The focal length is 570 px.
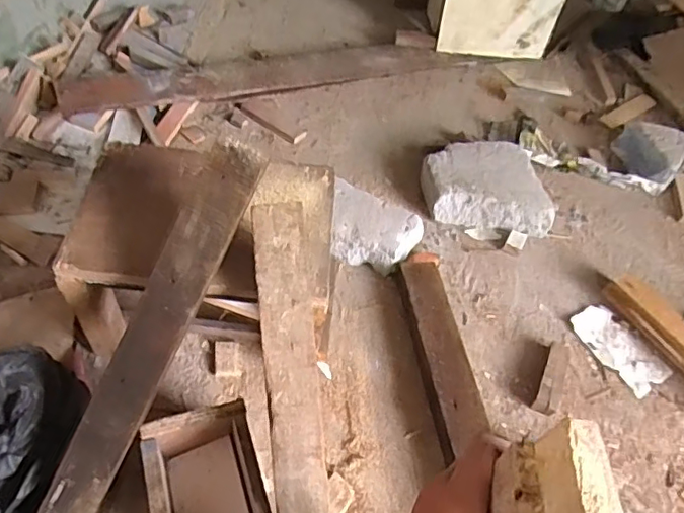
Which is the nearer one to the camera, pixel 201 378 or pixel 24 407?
pixel 24 407

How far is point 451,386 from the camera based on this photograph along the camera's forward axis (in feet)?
2.620

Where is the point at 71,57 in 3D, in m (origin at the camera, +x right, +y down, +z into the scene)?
(-0.582, -0.429, 1.182)

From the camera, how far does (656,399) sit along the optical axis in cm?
86.7

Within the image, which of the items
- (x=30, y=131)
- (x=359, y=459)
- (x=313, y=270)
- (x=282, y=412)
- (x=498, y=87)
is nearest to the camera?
(x=282, y=412)

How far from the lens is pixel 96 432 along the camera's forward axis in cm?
61.4

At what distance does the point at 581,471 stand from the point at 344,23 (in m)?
1.335

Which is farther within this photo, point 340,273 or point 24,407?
point 340,273

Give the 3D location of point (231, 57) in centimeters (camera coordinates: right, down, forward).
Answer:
(-25.0, -44.9, 126.2)

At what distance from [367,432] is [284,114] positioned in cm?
67.1

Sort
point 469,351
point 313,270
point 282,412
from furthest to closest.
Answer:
point 469,351
point 313,270
point 282,412

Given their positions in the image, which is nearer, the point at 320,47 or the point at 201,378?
the point at 201,378

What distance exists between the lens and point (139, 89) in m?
1.073

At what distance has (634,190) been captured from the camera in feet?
3.749

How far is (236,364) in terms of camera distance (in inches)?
32.15

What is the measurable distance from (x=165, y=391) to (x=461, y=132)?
773 mm

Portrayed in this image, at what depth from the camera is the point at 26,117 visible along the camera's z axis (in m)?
1.048

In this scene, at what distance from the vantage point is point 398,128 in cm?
118.8

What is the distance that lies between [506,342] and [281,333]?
0.435 metres

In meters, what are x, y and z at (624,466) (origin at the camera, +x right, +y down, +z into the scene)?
(0.387, 0.289, 0.804)

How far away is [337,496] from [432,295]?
1.084 ft

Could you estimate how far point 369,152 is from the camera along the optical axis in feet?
3.727

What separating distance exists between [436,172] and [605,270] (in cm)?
33.2
